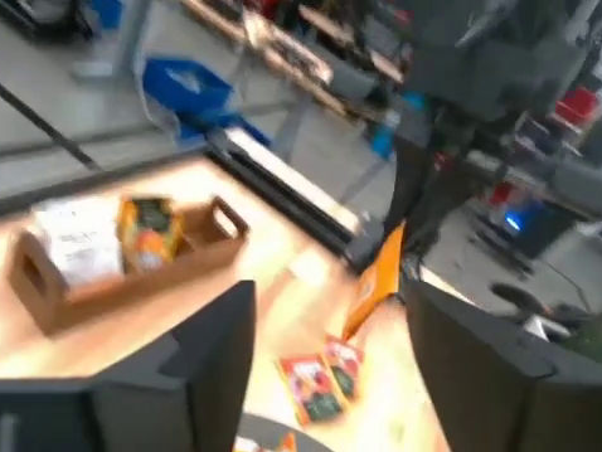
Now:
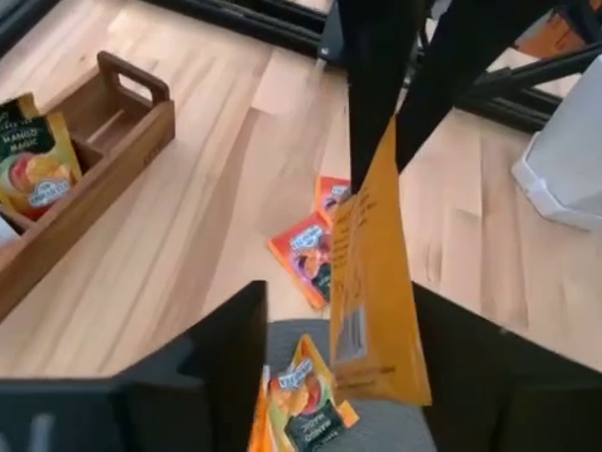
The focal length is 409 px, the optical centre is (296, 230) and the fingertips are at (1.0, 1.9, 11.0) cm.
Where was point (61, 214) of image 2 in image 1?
[150, 275]
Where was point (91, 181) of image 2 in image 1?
[176, 264]
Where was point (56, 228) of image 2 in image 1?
[142, 282]
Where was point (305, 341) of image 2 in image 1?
[290, 439]
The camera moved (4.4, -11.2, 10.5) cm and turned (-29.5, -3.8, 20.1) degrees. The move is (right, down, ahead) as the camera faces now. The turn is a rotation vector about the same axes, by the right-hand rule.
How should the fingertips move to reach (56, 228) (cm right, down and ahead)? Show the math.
Match in image 1: (142, 282)
Lens distortion: small
Without the rotation = (142, 282) rotated by (29.5, 3.8, -20.1) degrees = (157, 117)
Shift in y = 117 - 228 = -111 px
Pixels from centre = 117 - 230 = -113 px
Depth = (focal length * move down - pixels from centre * move ahead) / shift = (409 * (-11.2) - (-113) * 10.5) / (-111) = (-4580.8 - (-1186.5)) / (-111) = -3394.3 / (-111) = 30.6 cm
Right of the camera ≈ -18.2 cm
Down from the camera ≈ -0.1 cm
Offset = (right, down, depth) - fingertips = (-18.2, -0.1, 30.6) - (1.0, 1.9, 11.0) = (-19.2, -2.0, 19.6) cm
If I closed now, would that point be between the fingertips? no
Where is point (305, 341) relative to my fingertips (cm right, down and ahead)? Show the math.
Match in image 1: (290, 439)
Lens distortion: small
Without the rotation = (290, 439) rotated by (29.5, 3.8, -20.1) degrees = (346, 203)
Shift in y = 203 - 341 = -138 px
Pixels from centre = 203 - 230 = -27 px
Depth = (focal length * move down - pixels from centre * move ahead) / shift = (409 * (-11.2) - (-27) * 10.5) / (-138) = (-4580.8 - (-283.5)) / (-138) = -4297.3 / (-138) = 31.1 cm
Right of the camera = (x - centre x) * depth / focal length = (305 - 296) * 31.1 / 409 = 0.7 cm
Down from the camera = (y - centre y) * depth / focal length = (341 - 230) * 31.1 / 409 = 8.4 cm
Offset = (right, down, depth) - fingertips = (0.7, 8.4, 31.1) - (1.0, 1.9, 11.0) = (-0.3, 6.5, 20.1) cm
If I closed now, would that point be between the fingertips? no
